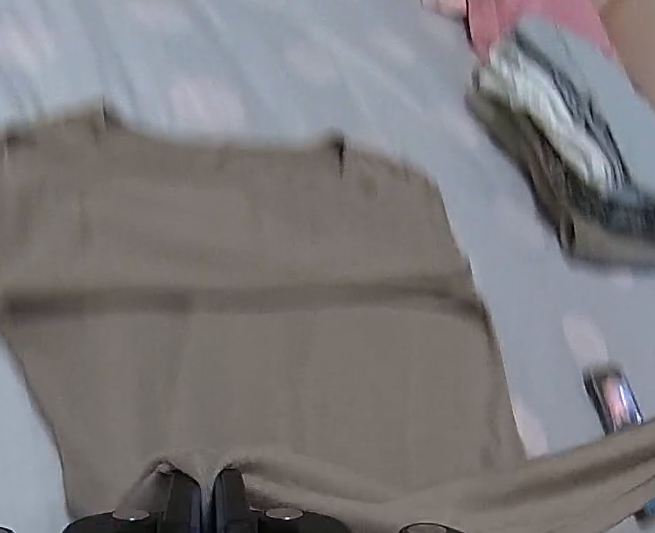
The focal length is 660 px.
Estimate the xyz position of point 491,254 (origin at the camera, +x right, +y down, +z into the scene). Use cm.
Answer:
(16.5, -1.4, 64.7)

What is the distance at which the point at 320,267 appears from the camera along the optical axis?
50.1 cm

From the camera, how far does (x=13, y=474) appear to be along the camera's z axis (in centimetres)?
30.7

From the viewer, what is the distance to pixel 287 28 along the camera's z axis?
75.0 cm

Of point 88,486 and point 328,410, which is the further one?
point 328,410

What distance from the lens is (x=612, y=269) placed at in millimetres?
766

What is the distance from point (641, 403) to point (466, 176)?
30.8cm

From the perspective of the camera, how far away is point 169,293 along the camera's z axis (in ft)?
1.361

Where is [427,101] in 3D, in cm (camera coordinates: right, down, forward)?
(12.7, -20.2, 79.1)

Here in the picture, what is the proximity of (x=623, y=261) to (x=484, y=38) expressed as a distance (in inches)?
17.58

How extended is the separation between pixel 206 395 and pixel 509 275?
14.27 inches

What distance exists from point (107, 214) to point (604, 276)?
57.8cm

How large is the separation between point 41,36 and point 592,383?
0.609m

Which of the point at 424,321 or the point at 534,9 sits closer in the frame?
the point at 424,321

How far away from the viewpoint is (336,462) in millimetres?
413

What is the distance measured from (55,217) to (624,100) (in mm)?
696

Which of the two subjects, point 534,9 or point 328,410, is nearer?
point 328,410

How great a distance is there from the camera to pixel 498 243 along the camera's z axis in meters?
0.665

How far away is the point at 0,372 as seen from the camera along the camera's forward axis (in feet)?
1.108

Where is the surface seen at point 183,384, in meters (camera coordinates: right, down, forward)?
(-0.086, 0.071, 0.387)

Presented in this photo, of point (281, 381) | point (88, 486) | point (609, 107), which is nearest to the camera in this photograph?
point (88, 486)

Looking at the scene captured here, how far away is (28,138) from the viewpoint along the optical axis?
1.375ft

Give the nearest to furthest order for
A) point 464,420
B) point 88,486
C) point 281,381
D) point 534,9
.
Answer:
point 88,486 < point 281,381 < point 464,420 < point 534,9
